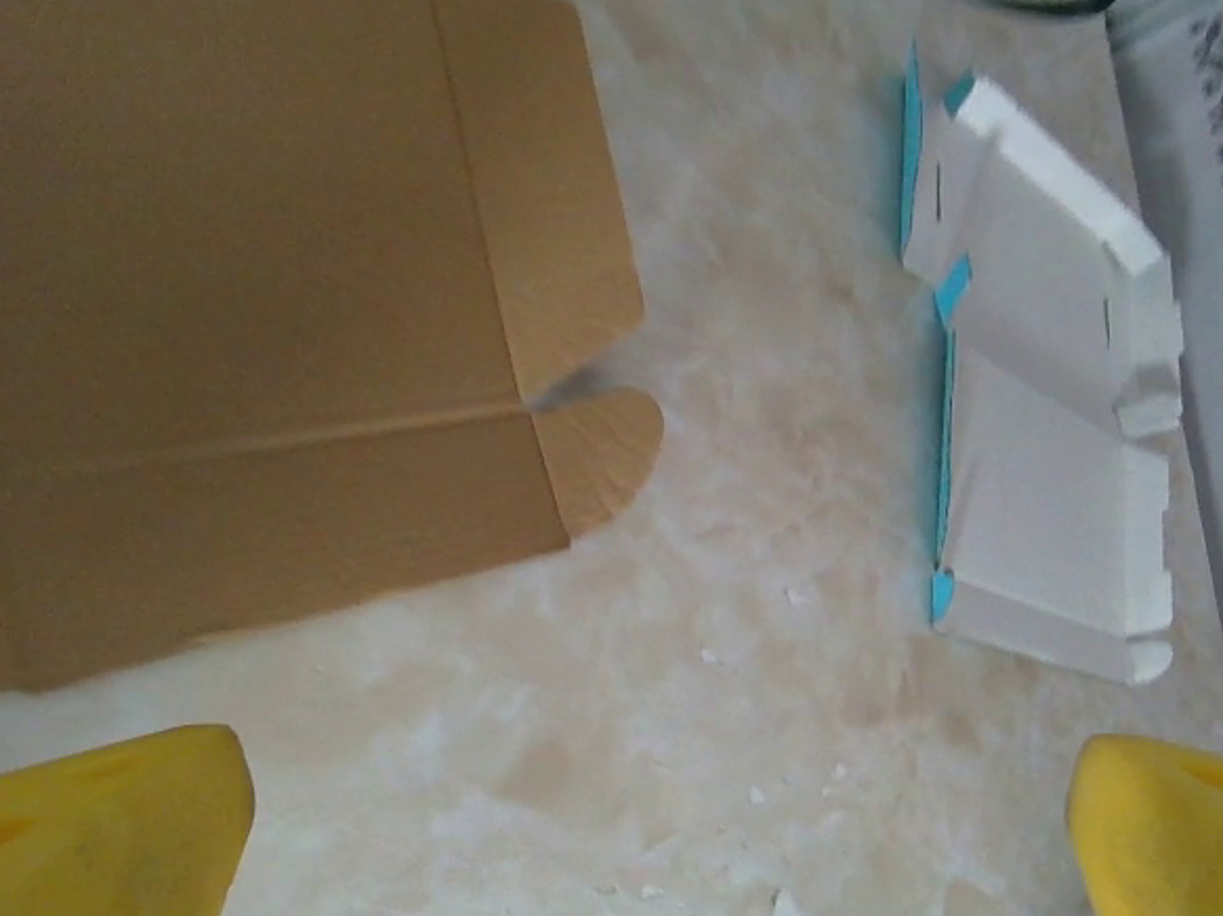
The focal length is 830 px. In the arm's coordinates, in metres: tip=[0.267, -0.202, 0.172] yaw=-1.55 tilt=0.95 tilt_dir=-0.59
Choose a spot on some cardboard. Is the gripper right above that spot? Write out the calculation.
Cardboard: at (246, 278)
Where the gripper would land: (274, 733)
Gap right in the picture ≈ -0.023 m
Gap up in the picture ≈ 0.123 m
Picture right, in the arm's axes = (cos(yaw), sin(yaw)) = (cos(-1.55), sin(-1.55)) = (0.021, -1.000)
Picture up, in the arm's axes = (-sin(yaw), cos(yaw)) = (1.000, 0.021)
Move = gap right × picture right + gap up × picture up = -0.023 × (0.021, -1.000) + 0.123 × (1.000, 0.021) = (0.123, 0.026) m
Goal = tip + move = (0.267, -0.202) + (0.123, 0.026) = (0.390, -0.176) m
Distance to move = √(0.123² + 0.026²) = 0.126 m
Lined up (within 0.02 m)? 0.126 ≥ 0.02, so no
